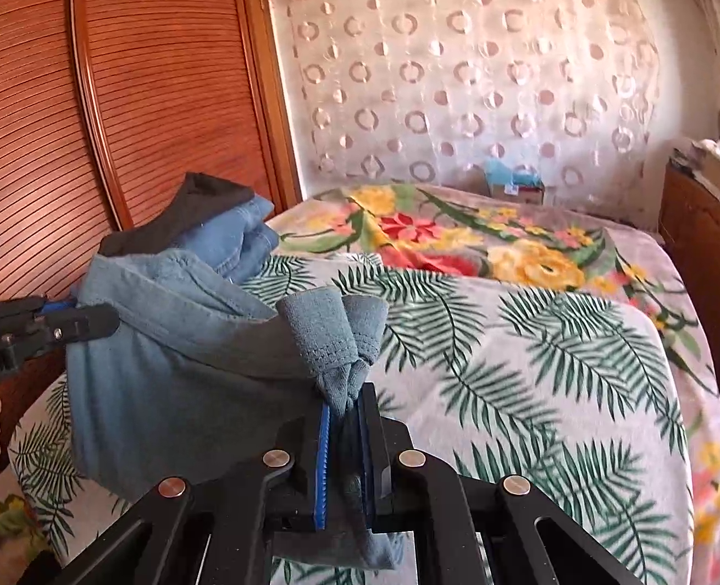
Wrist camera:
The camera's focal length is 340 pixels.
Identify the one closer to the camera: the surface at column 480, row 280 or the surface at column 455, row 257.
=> the surface at column 480, row 280
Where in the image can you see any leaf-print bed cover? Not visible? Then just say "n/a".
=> column 537, row 362
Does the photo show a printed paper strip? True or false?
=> false
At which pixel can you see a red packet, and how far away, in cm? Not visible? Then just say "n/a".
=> n/a
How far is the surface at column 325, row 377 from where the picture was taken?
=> 11.1cm
